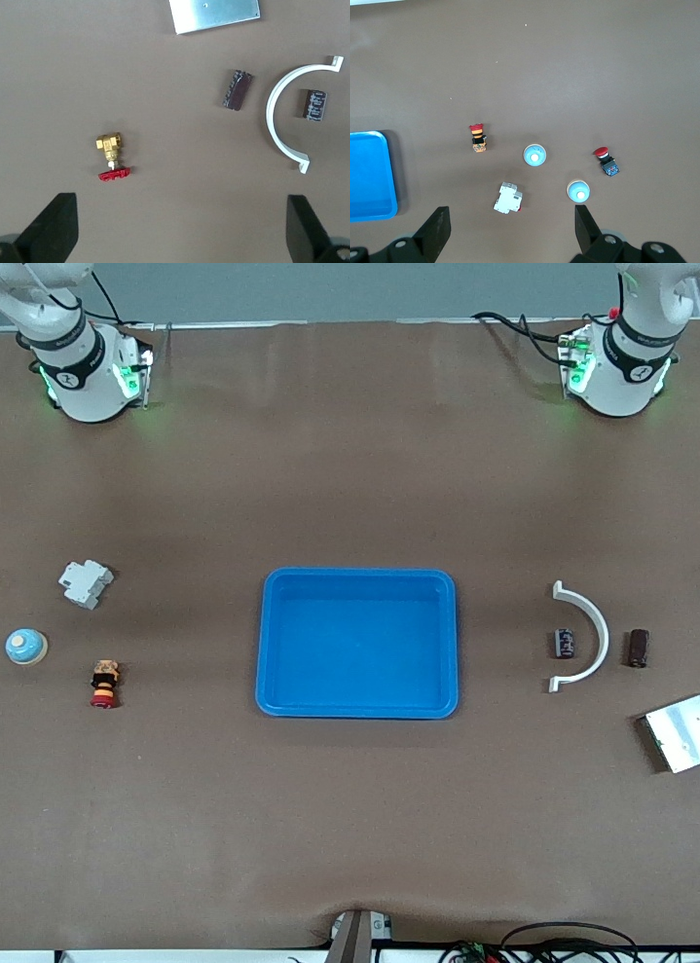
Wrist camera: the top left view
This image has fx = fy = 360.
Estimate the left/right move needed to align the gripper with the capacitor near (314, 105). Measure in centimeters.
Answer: right 18.5 cm
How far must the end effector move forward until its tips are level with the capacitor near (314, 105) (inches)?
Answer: ~15.8 in
